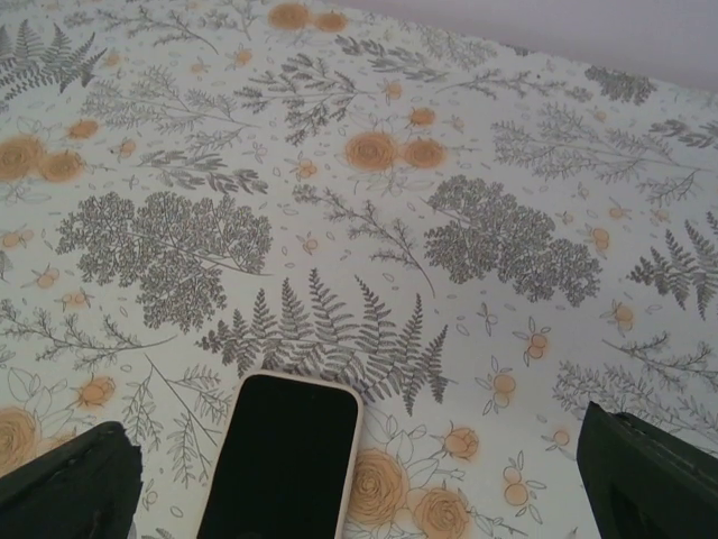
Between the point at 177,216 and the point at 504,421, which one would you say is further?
the point at 177,216

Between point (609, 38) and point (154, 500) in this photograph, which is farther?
point (609, 38)

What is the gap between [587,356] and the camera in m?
0.298

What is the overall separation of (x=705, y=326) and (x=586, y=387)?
3.71 inches

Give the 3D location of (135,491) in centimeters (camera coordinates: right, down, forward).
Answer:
(-4.5, 4.4, 9.5)

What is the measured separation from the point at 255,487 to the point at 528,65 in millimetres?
393

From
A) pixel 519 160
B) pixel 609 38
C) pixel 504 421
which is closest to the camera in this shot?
pixel 504 421

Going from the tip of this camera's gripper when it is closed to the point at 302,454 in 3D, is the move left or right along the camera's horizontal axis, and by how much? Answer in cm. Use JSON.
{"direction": "left", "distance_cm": 3.3}

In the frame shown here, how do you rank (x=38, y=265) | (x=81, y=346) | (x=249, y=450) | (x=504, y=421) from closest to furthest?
(x=249, y=450)
(x=504, y=421)
(x=81, y=346)
(x=38, y=265)

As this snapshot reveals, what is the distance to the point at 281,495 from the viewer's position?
25.1 centimetres

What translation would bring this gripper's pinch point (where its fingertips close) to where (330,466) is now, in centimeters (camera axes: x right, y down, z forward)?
(-1.7, 7.2, 16.4)

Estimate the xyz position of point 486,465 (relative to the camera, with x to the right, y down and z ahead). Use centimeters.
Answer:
(7.2, 11.0, 26.9)

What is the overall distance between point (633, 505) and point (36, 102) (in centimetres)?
48.7

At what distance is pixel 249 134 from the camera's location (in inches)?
15.13

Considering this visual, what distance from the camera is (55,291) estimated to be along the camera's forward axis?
0.321m

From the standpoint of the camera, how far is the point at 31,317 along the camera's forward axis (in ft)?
1.024

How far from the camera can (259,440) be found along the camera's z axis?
0.861 ft

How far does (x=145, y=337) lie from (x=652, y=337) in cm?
32.3

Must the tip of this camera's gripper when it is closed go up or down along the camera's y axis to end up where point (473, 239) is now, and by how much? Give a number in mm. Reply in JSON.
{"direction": "up", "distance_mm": 56}

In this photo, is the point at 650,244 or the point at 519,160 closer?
the point at 650,244

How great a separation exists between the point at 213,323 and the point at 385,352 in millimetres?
111

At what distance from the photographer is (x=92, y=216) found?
13.72 inches

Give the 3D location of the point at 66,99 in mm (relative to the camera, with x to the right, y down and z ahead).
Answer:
(-247, -143, 404)

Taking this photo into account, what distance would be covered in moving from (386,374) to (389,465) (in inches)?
2.05

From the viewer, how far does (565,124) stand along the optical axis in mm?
388

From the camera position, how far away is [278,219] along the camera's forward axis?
34.6 centimetres

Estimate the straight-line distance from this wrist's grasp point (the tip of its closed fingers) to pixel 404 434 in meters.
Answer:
0.194
